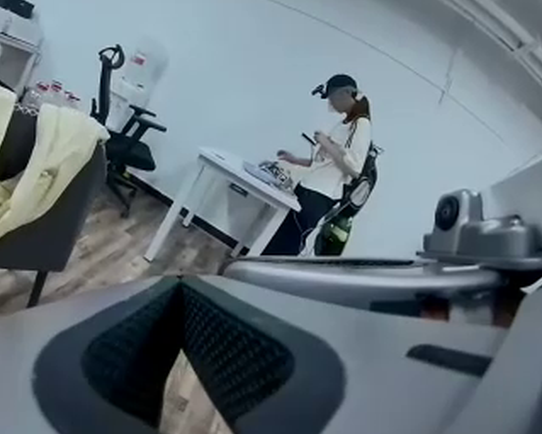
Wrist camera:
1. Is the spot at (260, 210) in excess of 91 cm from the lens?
Yes
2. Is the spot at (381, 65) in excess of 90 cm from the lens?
Yes
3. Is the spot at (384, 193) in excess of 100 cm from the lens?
Yes
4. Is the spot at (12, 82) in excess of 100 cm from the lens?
Yes
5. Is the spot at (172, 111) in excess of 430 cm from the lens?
No
